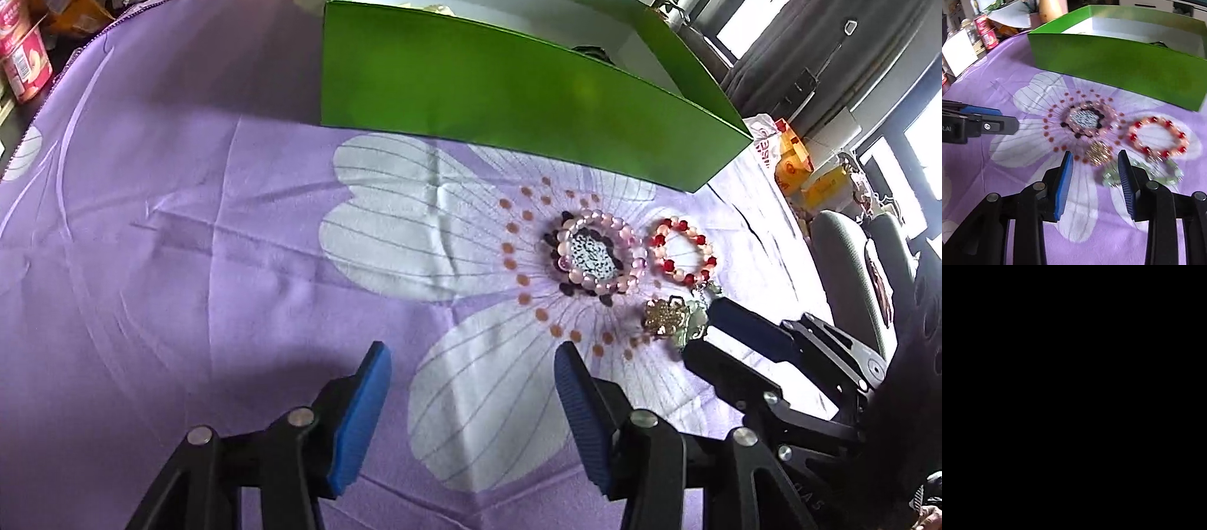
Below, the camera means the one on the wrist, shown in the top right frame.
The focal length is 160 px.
For a 10 mm opening, is the gold trinket seen at x=1099, y=153 narrow enough?
No
Please compare the gold trinket seen at x=1099, y=153 and the box seen at x=1120, y=69 and say which is nearer to the camera.
The gold trinket
